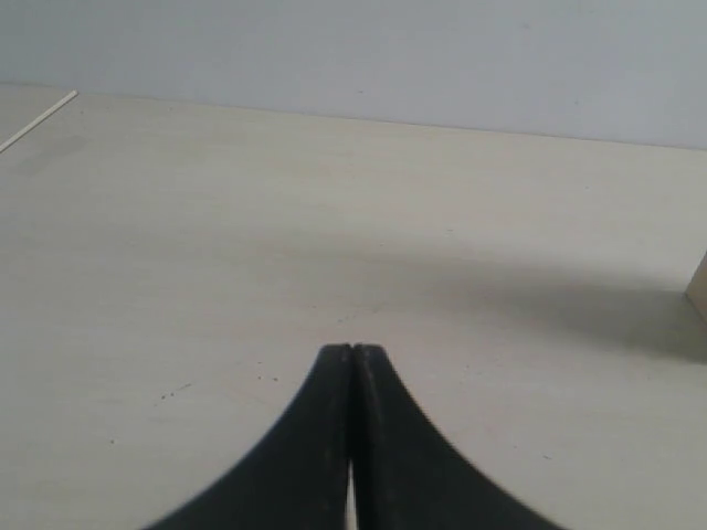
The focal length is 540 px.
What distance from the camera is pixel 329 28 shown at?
61.0 cm

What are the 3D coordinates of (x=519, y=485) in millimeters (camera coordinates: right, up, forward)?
(88, -129, 289)

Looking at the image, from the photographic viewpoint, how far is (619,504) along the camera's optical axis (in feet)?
0.93

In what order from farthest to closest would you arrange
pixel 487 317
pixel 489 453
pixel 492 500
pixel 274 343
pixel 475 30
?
1. pixel 475 30
2. pixel 487 317
3. pixel 274 343
4. pixel 489 453
5. pixel 492 500

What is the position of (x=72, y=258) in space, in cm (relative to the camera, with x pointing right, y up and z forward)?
(-21.0, -1.4, 41.3)

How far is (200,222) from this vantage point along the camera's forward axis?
0.47 metres

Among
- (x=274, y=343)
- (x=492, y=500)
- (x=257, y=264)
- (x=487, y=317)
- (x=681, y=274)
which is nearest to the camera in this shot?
(x=492, y=500)

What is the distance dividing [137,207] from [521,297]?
0.33 meters

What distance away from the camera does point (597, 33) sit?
597mm

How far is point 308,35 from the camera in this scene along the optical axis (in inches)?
24.28

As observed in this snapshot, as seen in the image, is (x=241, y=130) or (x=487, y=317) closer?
(x=487, y=317)

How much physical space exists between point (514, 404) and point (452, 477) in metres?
0.28

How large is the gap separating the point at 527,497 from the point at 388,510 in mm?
259

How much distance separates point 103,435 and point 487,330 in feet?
0.81

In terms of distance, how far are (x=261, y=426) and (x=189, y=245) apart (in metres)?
0.18

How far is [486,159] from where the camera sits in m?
0.60

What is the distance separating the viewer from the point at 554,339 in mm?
379

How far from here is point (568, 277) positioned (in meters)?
0.44

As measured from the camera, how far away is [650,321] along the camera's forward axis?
0.40 metres

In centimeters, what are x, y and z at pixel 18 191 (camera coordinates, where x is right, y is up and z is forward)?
(-29.2, 4.3, 48.2)

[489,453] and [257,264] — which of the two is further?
[257,264]

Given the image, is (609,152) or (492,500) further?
(609,152)

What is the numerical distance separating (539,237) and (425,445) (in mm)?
433
